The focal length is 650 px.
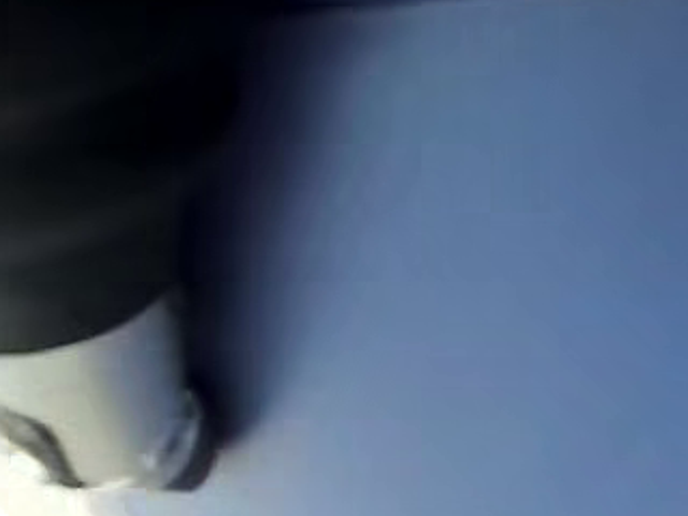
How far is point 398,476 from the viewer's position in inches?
3.38

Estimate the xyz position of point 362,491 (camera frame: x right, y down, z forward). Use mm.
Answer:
(3, 33, 91)

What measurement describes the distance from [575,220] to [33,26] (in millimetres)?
46

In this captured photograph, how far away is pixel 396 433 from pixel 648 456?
31mm

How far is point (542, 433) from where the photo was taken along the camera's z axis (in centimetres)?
6.9

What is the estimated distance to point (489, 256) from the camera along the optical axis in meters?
0.063

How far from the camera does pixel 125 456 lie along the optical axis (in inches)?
3.60

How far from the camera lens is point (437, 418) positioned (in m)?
0.077

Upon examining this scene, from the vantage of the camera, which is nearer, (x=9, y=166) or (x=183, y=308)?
(x=9, y=166)

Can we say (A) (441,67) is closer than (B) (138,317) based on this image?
Yes

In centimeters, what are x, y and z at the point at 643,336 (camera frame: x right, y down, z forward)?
(2.8, 0.7, 5.9)

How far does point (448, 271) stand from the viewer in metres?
0.066

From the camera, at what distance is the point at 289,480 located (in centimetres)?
9.9

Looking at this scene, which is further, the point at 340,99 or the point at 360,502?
the point at 360,502

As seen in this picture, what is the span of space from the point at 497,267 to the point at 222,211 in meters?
0.036

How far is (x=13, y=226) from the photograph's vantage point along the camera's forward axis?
65mm

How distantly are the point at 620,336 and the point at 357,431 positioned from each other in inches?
1.53

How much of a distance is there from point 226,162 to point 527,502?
0.053 m

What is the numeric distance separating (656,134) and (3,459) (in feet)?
0.492

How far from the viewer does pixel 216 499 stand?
115mm

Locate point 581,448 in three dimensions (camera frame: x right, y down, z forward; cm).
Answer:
(2.5, 2.0, 6.8)
